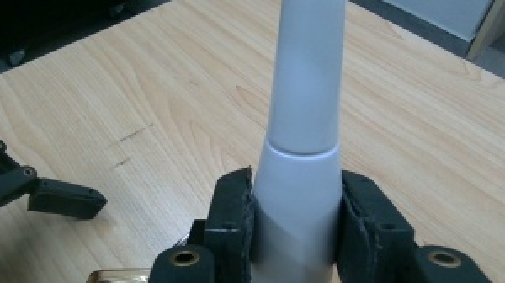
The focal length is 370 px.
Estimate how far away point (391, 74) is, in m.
0.326
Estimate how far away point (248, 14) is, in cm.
38.5
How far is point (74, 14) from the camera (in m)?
1.283
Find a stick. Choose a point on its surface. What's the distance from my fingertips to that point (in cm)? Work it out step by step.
Where the fingertips would meet: at (288, 204), depth ≈ 11.2 cm
Stick: at (300, 169), depth ≈ 8.4 cm
Forward = object depth - fingertip depth = 8.4 - 11.2 = -2.8 cm
Right of the fingertips ≈ 0.0 cm
Down from the fingertips ≈ -1.0 cm
Distance = √(forward² + right² + down²) = √((-2.8)² + 0.0² + (-1.0)²) = 3.0 cm
